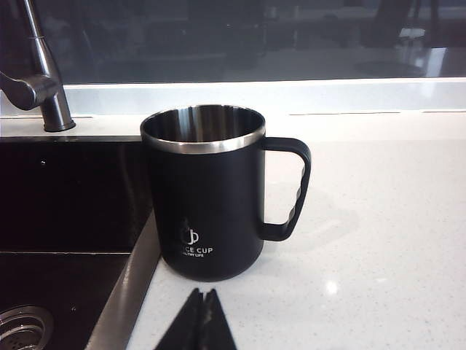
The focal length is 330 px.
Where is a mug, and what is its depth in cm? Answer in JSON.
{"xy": [208, 192], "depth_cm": 20.1}
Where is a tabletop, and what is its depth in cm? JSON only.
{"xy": [378, 240], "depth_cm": 27.8}
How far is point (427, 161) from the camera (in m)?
0.41
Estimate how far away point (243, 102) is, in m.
0.58
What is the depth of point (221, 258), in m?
0.23
